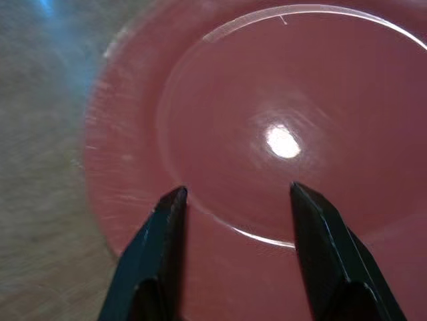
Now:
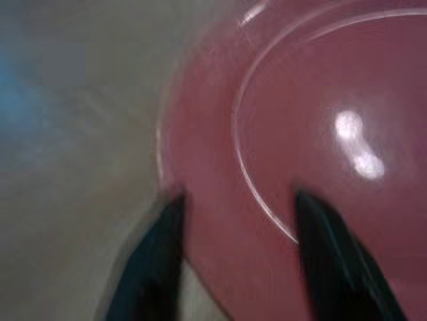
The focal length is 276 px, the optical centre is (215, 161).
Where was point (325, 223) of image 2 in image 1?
on the gripper
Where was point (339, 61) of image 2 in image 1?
out of view
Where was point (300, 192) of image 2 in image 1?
on the gripper
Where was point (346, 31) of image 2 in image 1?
out of view
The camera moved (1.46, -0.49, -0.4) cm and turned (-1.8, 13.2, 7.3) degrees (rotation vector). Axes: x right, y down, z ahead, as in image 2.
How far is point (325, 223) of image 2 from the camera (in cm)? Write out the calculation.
In image 1: it moves with the camera, so can't triangulate
Estimated depth ≈ 7.9 cm
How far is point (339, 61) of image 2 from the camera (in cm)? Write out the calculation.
In image 1: out of view, so can't triangulate
Estimated depth ≈ 14.6 cm
